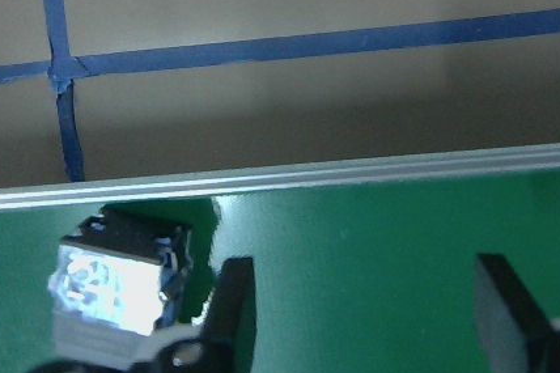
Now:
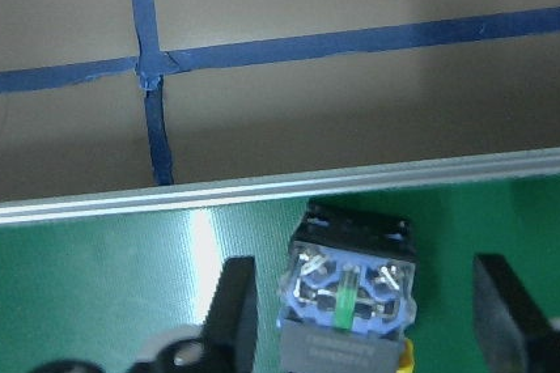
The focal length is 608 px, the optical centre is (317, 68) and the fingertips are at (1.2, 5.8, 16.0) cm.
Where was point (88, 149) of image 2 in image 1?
[6, 146]
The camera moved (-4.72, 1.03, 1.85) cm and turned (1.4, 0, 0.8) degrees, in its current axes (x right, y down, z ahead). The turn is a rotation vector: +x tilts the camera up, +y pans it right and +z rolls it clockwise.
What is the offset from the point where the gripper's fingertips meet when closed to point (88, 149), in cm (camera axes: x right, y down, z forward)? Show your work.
In image 1: (6, 146)
Lens distortion: small
Corrected for the turn = (6, 146) rotated by (-1.4, 0, -0.8) degrees = (6, 166)
Disparity in x = 6 - 88 = -82 px
Pixels from centre = 6 - 317 = -311 px
Depth = (focal length · move right - pixels from centre · move ahead) / disparity = (608 · (-4.72) - (-311) · 1.85) / (-82) = (-2869.76 - (-575.35)) / (-82) = -2294.41 / (-82) = 28.0 cm
Right of the camera = (x - centre x) · depth / focal length = (88 - 317) · 28.0 / 608 = -10.5 cm
Down from the camera = (y - centre y) · depth / focal length = (149 - 68) · 28.0 / 608 = 3.7 cm
From the fingertips = (right, down, depth) - fingertips = (-10.5, 3.7, 28.0) - (1.2, 5.8, 16.0) = (-11.7, -2.1, 12.0) cm
Would the fingertips close on that exact spot? no
